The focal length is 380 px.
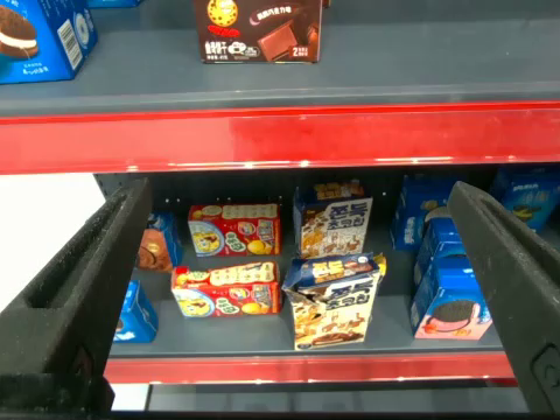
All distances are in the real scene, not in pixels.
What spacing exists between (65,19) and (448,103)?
26.4 centimetres

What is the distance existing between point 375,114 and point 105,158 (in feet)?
0.581

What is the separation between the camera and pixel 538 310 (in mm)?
86

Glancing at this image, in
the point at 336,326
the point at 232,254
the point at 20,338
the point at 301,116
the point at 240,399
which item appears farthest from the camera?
the point at 240,399

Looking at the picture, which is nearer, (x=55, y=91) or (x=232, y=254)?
(x=55, y=91)

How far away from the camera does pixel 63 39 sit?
26.4cm

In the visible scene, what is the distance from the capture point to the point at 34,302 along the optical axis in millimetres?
79

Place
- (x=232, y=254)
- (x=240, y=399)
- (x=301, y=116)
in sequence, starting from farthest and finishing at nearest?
(x=240, y=399), (x=232, y=254), (x=301, y=116)

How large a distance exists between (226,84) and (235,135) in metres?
0.044

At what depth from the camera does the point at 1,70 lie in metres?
0.267

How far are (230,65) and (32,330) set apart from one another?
24.8 cm

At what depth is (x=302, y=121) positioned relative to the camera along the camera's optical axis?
24.1cm

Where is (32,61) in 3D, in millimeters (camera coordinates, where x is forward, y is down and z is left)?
(263, -103, 172)

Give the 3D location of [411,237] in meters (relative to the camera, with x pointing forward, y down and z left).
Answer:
(0.658, 0.047, -0.221)

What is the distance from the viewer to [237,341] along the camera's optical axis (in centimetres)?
57.9

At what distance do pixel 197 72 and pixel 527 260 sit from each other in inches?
9.63

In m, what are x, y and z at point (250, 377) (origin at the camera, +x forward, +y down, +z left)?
(0.565, 0.248, 0.044)

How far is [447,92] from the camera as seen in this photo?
0.244m

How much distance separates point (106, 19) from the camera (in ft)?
1.143

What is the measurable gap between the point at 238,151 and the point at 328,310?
313 millimetres

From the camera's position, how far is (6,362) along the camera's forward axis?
0.216 ft

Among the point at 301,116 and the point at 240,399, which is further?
the point at 240,399

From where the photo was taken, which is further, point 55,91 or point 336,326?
point 336,326
